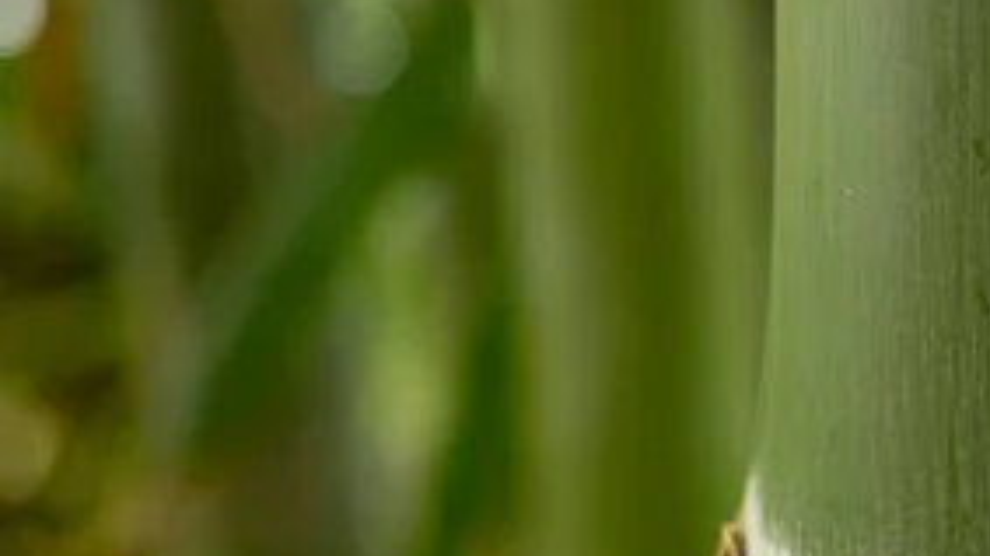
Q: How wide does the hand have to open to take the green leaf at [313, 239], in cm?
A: 2.7
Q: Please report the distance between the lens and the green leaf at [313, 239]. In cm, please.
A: 101.9
